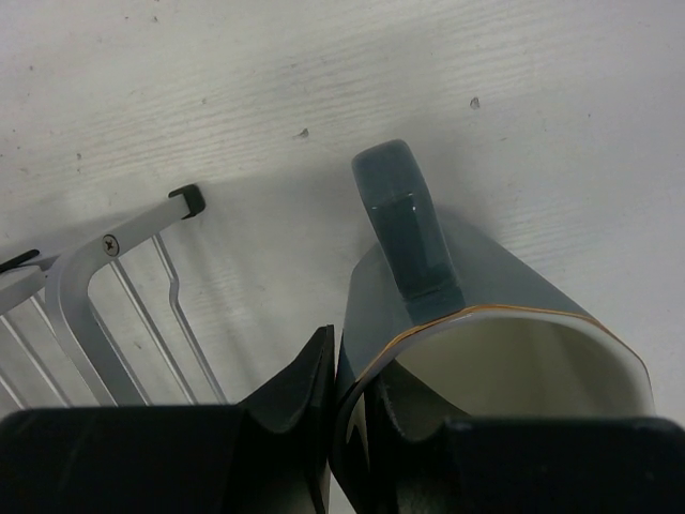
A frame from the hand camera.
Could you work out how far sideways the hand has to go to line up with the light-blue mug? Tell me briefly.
About 24 mm right.

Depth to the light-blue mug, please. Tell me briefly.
Its depth is about 102 mm.

